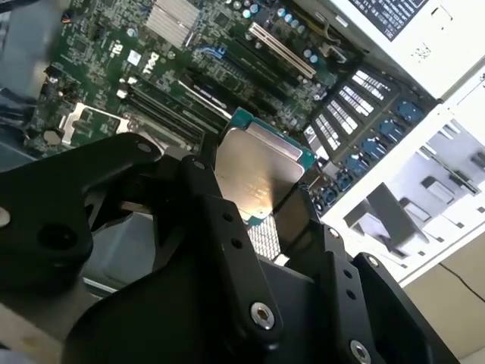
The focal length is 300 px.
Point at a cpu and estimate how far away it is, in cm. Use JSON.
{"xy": [261, 167], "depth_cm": 14.4}
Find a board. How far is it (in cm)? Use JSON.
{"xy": [114, 45], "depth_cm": 32.9}
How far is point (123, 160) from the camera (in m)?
0.10
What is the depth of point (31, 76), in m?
0.36
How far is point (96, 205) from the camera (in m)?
0.09
